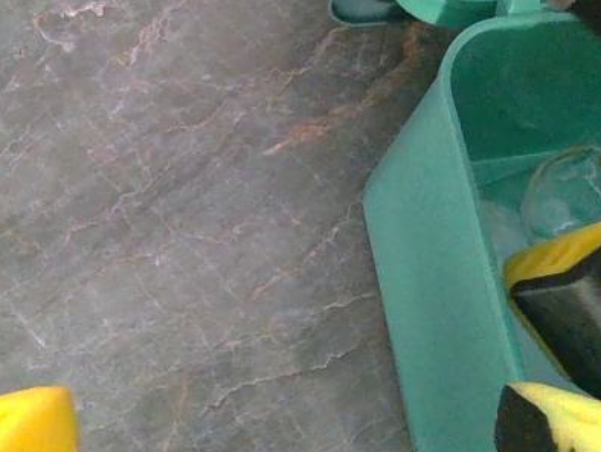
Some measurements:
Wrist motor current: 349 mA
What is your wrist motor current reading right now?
349 mA

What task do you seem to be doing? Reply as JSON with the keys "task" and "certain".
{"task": "reaching toward a green container, perhaps to put something in or take something out", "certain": false}

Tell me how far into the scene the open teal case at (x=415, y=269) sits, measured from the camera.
The estimated depth of the open teal case at (x=415, y=269) from the camera is 0.217 m.

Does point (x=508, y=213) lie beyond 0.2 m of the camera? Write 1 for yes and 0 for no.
1

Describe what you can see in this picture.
A green open container with a clear round item and a yellow and black object in it sits on a grey veined surface, with yellow gripper tips at the lower edge and part of another green item at the top.

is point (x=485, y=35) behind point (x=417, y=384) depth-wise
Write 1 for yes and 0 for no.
0

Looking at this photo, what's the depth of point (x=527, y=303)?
The estimated depth of point (x=527, y=303) from the camera is 0.157 m.

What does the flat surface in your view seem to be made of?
It looks like dark grey marble or a marble-patterned laminate with pale veins.

